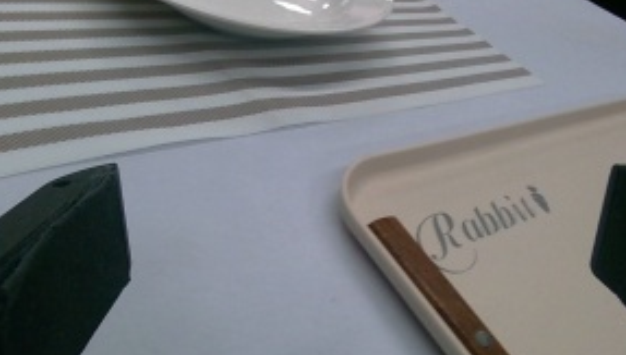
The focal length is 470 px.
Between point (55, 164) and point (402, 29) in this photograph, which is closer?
point (55, 164)

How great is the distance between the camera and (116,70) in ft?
0.829

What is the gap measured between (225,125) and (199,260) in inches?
3.38

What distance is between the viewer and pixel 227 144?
23.1 centimetres

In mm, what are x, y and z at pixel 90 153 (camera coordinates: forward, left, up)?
(204, 97, 10)

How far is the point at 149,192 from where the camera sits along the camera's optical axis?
0.197m

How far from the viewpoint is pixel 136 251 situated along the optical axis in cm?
17.4

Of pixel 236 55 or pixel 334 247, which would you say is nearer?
pixel 334 247

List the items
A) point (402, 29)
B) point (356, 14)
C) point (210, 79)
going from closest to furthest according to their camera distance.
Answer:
point (210, 79) < point (356, 14) < point (402, 29)

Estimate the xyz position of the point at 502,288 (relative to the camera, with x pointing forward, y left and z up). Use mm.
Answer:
(205, -82, -48)

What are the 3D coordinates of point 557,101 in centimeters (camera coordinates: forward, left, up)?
(37.4, -19.3, 6.1)

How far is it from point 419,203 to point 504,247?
0.044 meters

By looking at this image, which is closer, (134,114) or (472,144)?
(134,114)

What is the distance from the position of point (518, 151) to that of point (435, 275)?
14.2 centimetres

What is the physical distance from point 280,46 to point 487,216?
174 millimetres

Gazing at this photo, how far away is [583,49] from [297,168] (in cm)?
41.2

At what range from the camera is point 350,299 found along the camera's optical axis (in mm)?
182

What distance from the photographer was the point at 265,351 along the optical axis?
0.159 meters

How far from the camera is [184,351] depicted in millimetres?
152

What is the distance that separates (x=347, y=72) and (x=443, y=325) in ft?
0.641

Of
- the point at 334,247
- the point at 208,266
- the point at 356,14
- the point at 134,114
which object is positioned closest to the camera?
the point at 208,266

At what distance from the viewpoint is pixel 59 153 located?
0.654ft

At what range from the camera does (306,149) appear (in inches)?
9.65
